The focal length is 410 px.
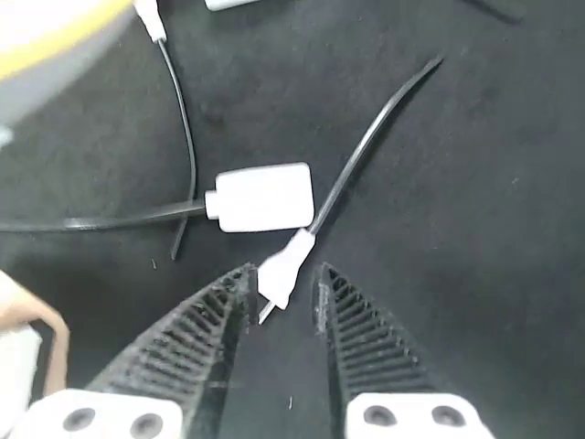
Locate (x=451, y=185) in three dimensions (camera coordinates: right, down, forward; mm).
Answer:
(89, -16, 226)

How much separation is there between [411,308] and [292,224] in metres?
0.079

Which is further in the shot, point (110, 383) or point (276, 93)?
point (276, 93)

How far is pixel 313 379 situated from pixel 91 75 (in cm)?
21.0

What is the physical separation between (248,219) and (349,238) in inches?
2.22

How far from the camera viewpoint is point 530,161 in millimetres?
225

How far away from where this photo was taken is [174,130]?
0.233 m

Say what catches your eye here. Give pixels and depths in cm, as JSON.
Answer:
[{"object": "single white outlet socket", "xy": [261, 196], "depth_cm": 22.4}]

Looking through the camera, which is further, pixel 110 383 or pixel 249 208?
pixel 249 208

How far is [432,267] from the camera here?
22.5cm

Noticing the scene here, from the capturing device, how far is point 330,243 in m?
0.228

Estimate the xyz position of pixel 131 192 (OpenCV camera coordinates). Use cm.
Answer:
(-8.8, -1.2, 23.3)

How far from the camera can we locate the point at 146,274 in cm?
23.1

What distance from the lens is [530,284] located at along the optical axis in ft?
0.730

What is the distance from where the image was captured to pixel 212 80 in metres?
0.233

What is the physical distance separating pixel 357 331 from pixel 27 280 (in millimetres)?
213

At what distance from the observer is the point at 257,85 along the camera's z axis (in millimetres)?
232

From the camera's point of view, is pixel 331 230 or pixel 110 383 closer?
pixel 110 383
